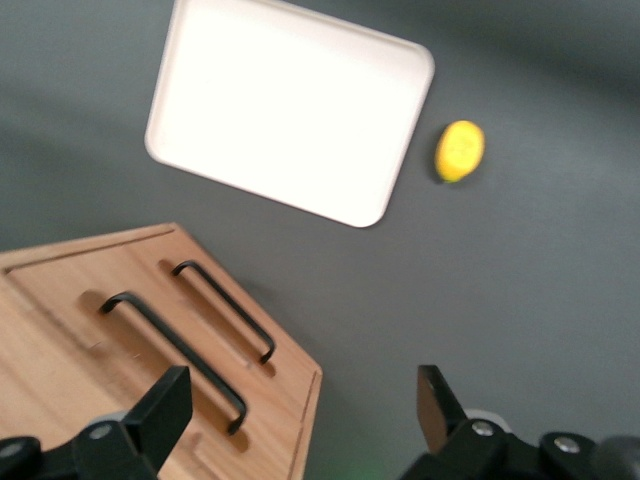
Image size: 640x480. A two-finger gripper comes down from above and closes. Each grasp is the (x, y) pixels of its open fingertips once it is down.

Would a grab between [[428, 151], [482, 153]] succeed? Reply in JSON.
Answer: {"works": true}

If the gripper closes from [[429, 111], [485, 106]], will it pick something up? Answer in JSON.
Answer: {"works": false, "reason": "misses"}

